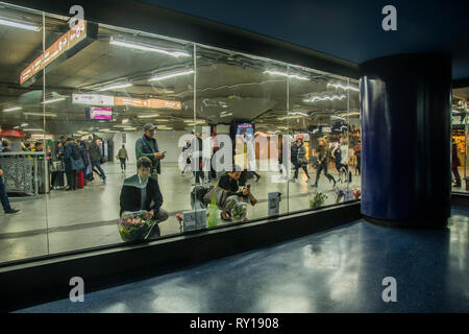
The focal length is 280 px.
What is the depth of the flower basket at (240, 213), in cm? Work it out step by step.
Edges: (239, 202), (239, 221)
Real span ≈ 29.6 cm
Span in pixels = 221 - 202 = 19 px
Distance = focal length × real span / span in pixels = 280 × 29.6 / 19 = 436.2 cm
